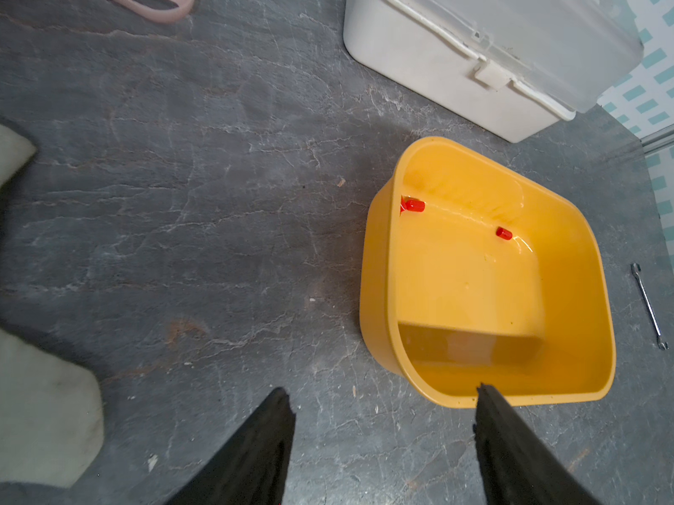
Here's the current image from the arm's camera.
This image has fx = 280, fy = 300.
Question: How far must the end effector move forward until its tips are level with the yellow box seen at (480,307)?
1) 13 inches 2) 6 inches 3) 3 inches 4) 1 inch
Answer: 2) 6 inches

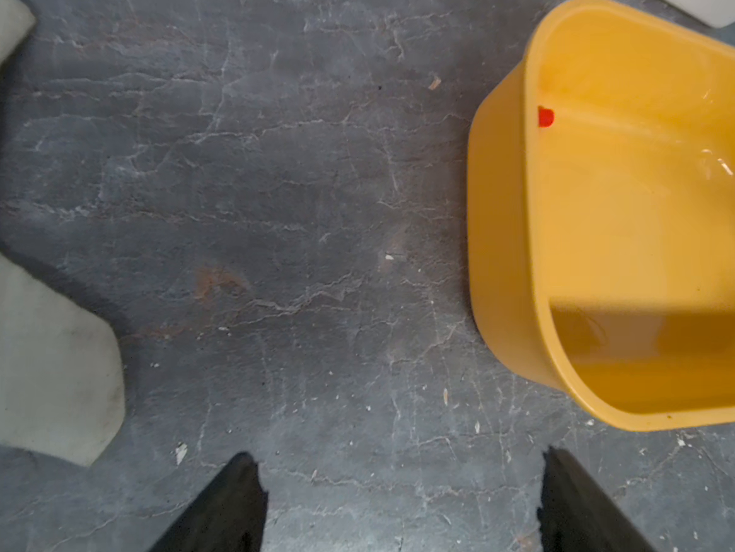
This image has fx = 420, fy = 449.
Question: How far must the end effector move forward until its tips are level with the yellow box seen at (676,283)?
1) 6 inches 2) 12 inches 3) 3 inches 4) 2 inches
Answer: 1) 6 inches

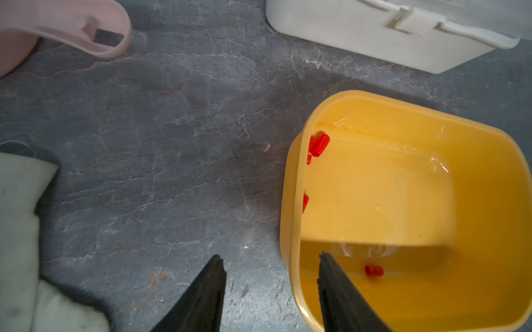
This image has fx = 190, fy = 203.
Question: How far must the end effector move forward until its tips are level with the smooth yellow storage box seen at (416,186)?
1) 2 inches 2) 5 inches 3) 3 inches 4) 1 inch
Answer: 2) 5 inches

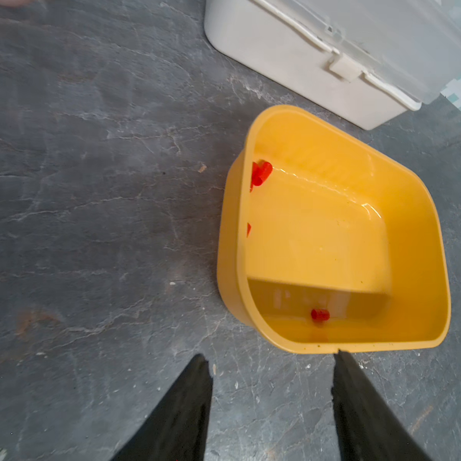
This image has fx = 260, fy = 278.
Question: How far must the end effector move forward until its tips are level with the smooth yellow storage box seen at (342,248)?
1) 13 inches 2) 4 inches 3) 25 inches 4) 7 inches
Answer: 4) 7 inches

